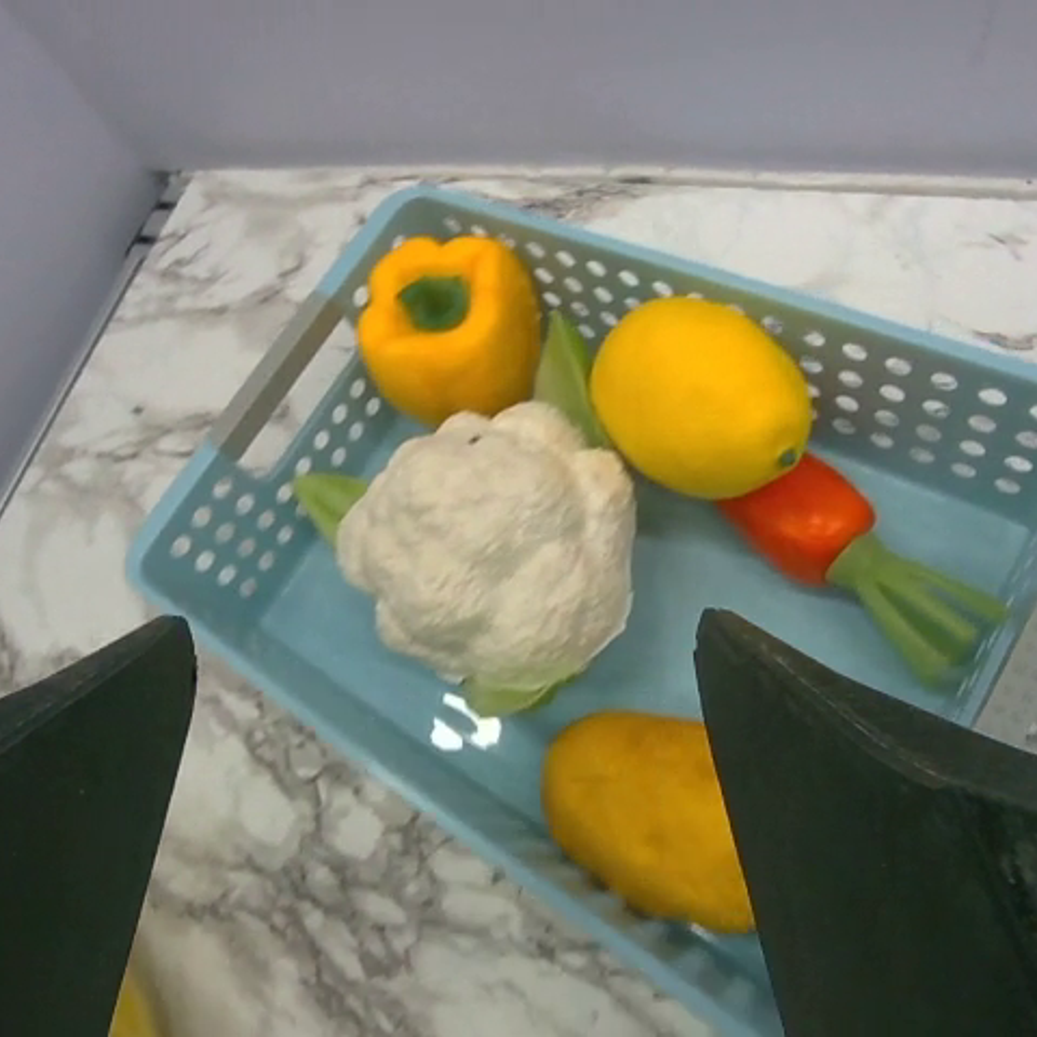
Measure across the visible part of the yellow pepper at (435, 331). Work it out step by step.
Real size ≈ 7.4 cm
Opposite edges: (357, 335), (538, 327)
Size in the image = √((538 - 357)² + (335 - 327)²) = 181 px
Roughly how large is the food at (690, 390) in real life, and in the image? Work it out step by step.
Real size ≈ 7.5 cm
Opposite edges: (618, 326), (781, 472)
Size in the image = √((781 - 618)² + (472 - 326)²) = 219 px
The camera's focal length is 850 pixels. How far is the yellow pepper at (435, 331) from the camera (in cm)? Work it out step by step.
Distance = focal length · real size / size in the image = 850 · 7.4 / 181 = 34.8 cm
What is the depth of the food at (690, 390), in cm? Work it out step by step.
Distance = focal length · real size / size in the image = 850 · 7.5 / 219 = 29.1 cm
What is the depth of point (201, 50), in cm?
48.5
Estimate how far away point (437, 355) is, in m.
0.335
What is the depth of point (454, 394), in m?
0.342
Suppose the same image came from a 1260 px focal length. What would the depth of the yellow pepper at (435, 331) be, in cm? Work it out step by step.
Distance = focal length · real size / size in the image = 1260 · 7.4 / 181 = 51.5 cm
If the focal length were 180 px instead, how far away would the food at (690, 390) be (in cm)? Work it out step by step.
Distance = focal length · real size / size in the image = 180 · 7.5 / 219 = 6.2 cm
